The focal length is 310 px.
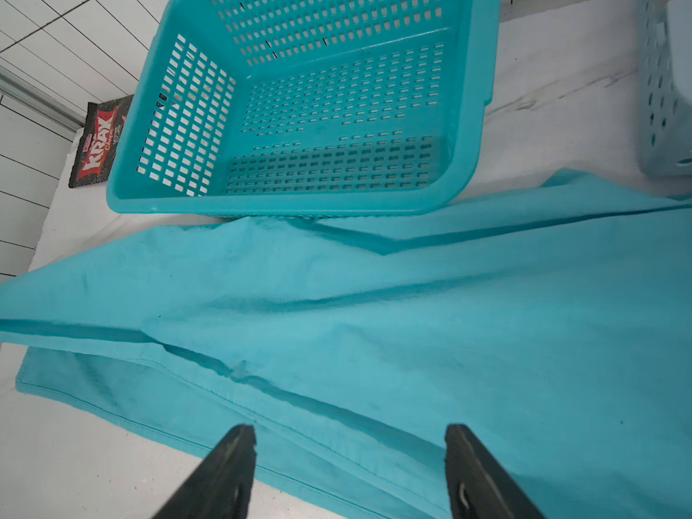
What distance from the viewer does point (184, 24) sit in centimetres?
37.5

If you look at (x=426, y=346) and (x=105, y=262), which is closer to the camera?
(x=426, y=346)

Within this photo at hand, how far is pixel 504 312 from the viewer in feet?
0.679

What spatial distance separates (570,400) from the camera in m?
0.181

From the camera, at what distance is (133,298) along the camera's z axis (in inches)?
15.55

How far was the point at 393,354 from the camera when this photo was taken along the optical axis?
235mm

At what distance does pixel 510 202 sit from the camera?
230 mm

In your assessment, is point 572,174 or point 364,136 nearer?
point 572,174

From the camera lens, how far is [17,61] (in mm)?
555

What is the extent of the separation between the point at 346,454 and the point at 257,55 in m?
0.446

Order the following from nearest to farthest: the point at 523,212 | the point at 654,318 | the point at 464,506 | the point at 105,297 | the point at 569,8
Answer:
the point at 464,506 < the point at 654,318 < the point at 523,212 < the point at 569,8 < the point at 105,297

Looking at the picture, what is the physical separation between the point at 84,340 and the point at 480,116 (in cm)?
49.8

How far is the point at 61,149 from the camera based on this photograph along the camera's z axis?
63.6 cm

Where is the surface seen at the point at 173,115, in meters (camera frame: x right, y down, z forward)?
(-0.208, -0.162, 0.379)

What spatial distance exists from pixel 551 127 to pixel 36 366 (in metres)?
0.728

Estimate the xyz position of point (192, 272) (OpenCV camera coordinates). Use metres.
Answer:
(-0.176, 0.015, 0.358)

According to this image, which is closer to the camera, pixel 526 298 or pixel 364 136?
pixel 526 298

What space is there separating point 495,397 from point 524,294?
67 millimetres

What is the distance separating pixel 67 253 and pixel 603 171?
29.23 inches

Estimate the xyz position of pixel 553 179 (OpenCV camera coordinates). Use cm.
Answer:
(16.5, -5.9, 24.3)

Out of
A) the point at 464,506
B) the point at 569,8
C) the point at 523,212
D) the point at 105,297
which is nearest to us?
the point at 464,506

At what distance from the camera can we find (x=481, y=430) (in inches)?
7.86

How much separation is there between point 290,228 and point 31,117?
654 mm
